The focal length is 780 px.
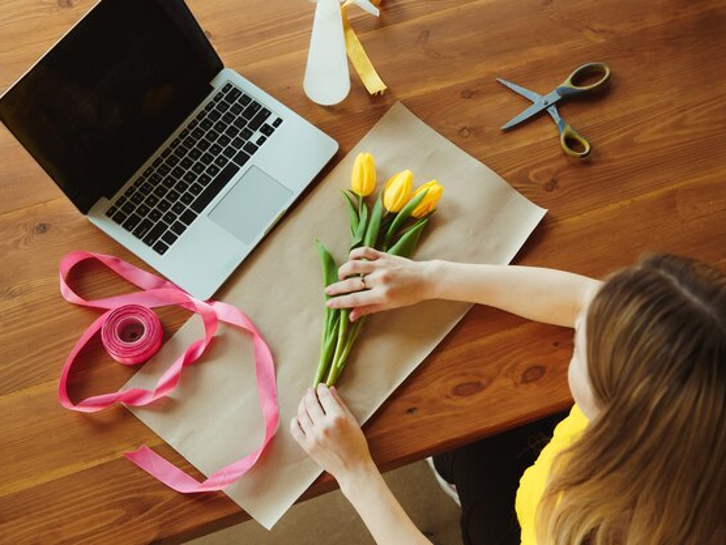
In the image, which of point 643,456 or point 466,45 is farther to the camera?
point 466,45

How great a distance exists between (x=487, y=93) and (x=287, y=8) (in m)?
0.33

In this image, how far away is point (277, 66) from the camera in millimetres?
1138

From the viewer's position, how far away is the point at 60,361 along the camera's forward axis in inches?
38.0

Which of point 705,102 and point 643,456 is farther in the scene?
point 705,102

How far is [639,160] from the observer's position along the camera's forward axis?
1089 mm

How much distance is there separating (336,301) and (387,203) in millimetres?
153

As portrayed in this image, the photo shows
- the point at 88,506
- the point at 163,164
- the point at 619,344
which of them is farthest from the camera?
the point at 163,164

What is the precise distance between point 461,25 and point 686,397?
2.28 ft

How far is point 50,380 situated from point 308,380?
315 millimetres

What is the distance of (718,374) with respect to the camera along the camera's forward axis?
2.22ft

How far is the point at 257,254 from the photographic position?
3.37 feet

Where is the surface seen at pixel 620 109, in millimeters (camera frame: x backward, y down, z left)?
(-1119, -236, -372)

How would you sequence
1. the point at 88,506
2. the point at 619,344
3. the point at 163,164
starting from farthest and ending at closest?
the point at 163,164 → the point at 88,506 → the point at 619,344

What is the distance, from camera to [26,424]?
3.06ft

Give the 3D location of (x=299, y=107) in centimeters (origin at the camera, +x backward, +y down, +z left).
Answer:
(-111, -24, 9)

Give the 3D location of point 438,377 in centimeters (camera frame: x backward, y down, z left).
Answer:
(-97, 13, -9)

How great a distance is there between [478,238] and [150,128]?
1.52 ft

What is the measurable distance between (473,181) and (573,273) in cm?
19

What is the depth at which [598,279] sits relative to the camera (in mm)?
1028

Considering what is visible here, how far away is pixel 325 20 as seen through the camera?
1.04 meters

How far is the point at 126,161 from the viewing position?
40.7 inches

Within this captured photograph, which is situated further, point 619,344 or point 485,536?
point 485,536
